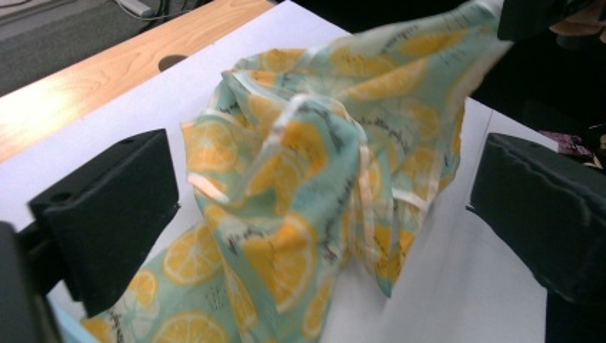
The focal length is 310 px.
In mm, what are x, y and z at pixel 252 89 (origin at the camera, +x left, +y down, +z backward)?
(33, -54, -202)

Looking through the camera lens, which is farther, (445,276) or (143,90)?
(143,90)

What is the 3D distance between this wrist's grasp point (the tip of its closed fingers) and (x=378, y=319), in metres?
0.216

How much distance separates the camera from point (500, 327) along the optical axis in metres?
0.285

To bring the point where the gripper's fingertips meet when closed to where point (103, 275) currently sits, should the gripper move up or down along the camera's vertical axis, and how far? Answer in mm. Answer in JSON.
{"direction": "down", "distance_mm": 25}

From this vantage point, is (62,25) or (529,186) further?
(62,25)

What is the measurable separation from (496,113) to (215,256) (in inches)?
18.30

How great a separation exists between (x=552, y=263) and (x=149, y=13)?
1.714m

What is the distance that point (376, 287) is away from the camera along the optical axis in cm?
28.2

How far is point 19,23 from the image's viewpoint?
124.9 centimetres

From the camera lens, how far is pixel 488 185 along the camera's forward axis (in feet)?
0.262

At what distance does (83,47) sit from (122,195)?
1543 millimetres

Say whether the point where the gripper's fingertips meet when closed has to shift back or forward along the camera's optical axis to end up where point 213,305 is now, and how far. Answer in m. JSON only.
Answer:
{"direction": "forward", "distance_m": 0.121}

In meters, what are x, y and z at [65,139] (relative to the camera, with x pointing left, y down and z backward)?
(0.236, -0.032, -0.305)

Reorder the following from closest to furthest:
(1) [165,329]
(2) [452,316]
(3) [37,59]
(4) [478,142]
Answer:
(1) [165,329] → (2) [452,316] → (4) [478,142] → (3) [37,59]

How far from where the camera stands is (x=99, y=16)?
1383 millimetres

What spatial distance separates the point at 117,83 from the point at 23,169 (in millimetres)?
153

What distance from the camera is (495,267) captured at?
32.0 cm

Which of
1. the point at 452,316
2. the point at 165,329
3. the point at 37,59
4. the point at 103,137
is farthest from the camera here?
the point at 37,59

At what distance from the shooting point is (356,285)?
27.9 cm

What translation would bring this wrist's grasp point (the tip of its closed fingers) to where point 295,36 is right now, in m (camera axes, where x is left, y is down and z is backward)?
(0.017, -0.210, -0.384)

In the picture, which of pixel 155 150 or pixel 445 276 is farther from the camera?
pixel 445 276

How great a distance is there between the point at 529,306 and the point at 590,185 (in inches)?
12.80

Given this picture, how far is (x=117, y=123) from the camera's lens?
0.328 meters

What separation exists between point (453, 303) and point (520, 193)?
0.872 feet

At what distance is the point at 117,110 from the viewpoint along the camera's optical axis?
1.110 ft

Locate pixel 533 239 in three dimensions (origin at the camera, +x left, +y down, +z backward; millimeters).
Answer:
(-50, 15, -67)
